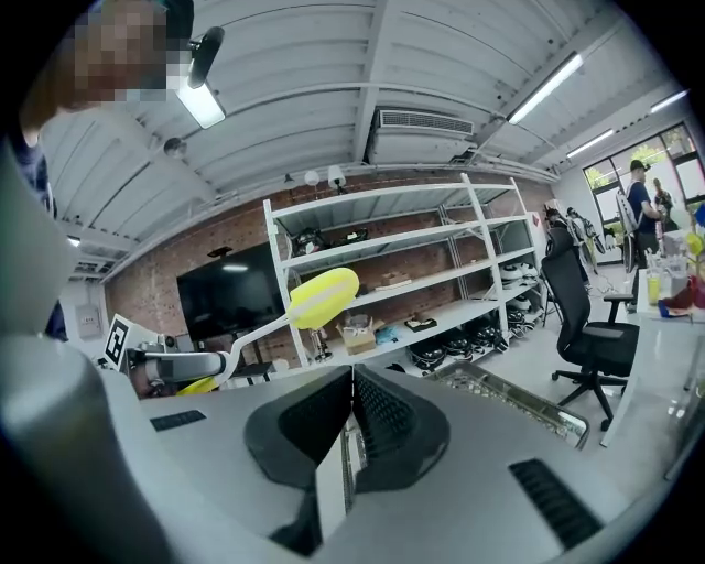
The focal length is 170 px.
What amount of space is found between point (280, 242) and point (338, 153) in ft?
4.617

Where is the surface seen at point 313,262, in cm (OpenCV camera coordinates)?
(-34.4, -15.8, 136.1)

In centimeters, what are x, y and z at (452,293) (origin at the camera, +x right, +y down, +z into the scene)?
(129.1, 15.8, 200.9)

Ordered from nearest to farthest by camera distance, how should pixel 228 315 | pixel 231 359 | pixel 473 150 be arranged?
pixel 231 359
pixel 228 315
pixel 473 150

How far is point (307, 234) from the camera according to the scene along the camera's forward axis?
1.333 meters

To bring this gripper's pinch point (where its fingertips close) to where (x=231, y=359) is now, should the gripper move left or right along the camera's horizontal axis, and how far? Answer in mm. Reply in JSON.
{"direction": "left", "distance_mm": 134}

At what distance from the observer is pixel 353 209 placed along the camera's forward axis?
5.034 feet

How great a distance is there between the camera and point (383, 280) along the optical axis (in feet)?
4.543

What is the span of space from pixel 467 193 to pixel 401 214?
0.863m

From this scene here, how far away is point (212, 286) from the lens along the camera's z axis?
1266 millimetres

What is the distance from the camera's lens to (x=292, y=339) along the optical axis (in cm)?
177.4

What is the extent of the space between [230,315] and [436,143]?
2.910 meters

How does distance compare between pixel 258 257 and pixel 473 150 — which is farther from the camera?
pixel 473 150

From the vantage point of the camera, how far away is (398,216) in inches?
76.40

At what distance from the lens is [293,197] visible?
1.843 metres

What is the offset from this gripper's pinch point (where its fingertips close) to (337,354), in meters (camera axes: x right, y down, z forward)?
(-0.135, 0.561, 1.228)

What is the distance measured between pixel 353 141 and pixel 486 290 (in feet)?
8.624

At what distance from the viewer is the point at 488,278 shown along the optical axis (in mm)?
2037

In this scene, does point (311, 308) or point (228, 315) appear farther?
point (228, 315)

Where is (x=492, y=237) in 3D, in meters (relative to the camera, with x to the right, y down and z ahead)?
(2.128, -0.681, 2.075)

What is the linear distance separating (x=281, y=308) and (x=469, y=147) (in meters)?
3.151

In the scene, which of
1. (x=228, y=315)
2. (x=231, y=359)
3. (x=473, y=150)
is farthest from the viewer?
(x=473, y=150)

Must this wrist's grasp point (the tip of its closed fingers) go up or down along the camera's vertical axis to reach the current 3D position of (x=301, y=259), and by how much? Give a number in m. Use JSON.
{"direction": "up", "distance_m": 0.218}

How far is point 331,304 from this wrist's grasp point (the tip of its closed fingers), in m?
0.075

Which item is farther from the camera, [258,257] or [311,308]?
[258,257]

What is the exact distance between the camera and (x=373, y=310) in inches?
74.75

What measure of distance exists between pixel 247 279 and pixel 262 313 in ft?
1.076
